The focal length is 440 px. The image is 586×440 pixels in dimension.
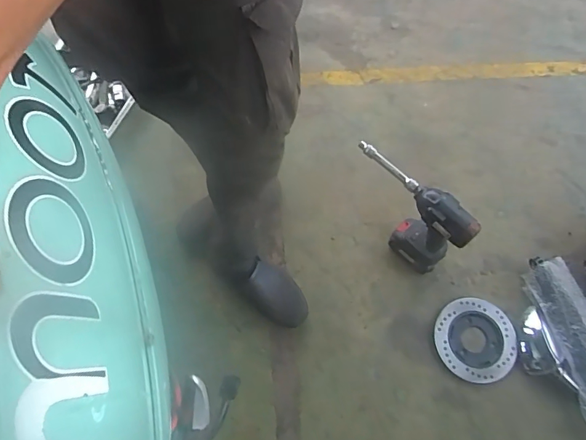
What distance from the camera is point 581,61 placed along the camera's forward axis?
4.021ft

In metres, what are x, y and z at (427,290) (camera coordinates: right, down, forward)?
(0.307, 0.161, 1.011)

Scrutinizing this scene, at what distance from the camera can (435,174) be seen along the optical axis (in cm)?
108.4

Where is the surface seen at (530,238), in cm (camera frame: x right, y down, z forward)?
(57.1, 4.5, 106.2)

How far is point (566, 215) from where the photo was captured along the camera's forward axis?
1074 mm

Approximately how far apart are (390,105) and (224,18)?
2.594 ft

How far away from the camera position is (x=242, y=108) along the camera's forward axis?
0.558m

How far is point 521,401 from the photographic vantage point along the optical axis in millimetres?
916

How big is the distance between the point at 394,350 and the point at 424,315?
10.5cm

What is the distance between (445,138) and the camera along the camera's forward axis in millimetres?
1132

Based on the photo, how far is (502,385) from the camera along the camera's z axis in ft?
3.045

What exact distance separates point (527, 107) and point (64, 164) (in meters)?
1.177

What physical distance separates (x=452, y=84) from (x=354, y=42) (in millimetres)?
292

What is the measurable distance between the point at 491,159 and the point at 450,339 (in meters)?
0.453

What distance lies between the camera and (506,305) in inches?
38.58

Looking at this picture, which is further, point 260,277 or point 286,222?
point 286,222

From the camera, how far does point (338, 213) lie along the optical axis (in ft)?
3.526

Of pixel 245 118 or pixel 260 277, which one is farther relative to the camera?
pixel 260 277

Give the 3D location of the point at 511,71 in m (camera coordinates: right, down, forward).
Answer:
(0.612, -0.415, 1.241)

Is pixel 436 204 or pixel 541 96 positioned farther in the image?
pixel 541 96

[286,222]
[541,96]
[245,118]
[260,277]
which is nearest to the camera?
[245,118]

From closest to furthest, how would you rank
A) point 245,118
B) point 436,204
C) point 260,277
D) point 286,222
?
point 245,118 < point 436,204 < point 260,277 < point 286,222

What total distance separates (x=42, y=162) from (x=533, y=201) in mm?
1125
